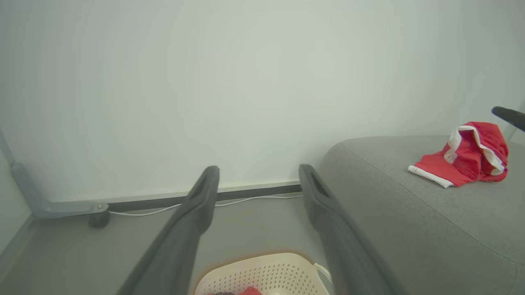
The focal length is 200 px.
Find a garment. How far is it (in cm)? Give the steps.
Pixel: (468, 154)
Opposite edges: (454, 129), (461, 185)
Span in the image = sqrt((461 - 454)^2 + (185 - 129)^2) = 56 px
Physical span: about 13.5 cm
Distance = focal length * physical span / span in the image = 200 * 13.5 / 56 = 48.2 cm
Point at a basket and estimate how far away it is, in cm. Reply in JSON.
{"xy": [262, 266], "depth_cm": 50.4}
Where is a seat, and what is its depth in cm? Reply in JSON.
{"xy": [410, 212], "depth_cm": 45.3}
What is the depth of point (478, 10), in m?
0.710
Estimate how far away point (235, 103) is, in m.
0.667
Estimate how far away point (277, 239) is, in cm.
72.0
